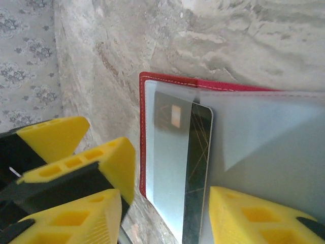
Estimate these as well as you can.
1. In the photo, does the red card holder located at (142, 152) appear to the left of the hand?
Yes.
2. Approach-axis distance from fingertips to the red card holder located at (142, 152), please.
0.070 m.
